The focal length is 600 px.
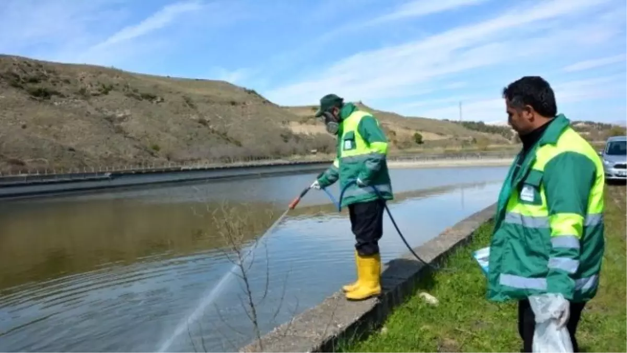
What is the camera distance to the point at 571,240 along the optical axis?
2.63m

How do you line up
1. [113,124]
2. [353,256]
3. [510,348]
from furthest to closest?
[113,124]
[353,256]
[510,348]

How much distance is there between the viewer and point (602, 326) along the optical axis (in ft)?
16.2

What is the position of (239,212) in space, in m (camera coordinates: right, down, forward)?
(-2.15, 1.03, 17.33)

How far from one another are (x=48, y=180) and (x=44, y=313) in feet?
81.9

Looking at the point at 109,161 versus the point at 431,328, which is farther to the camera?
the point at 109,161

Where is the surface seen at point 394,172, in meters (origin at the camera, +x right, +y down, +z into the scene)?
(6.29, -0.32, 46.38)

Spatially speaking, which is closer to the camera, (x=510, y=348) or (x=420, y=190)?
(x=510, y=348)

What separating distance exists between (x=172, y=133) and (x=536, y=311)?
66.2 metres

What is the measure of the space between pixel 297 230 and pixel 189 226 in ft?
11.2

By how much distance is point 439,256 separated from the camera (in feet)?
23.9

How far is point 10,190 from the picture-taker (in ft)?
91.4

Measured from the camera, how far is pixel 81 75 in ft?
253

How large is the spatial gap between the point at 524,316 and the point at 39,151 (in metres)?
45.0

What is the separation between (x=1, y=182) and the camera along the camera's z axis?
95.5 ft

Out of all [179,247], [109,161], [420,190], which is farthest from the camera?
[109,161]

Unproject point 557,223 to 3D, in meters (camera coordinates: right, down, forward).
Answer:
(1.09, 0.21, 2.67)

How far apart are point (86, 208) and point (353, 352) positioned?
66.7 ft

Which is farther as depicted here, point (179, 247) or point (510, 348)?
point (179, 247)

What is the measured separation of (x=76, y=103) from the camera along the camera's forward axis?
205 feet

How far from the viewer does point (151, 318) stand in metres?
7.55

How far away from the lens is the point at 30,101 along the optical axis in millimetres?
54562

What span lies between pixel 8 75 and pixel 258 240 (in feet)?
209
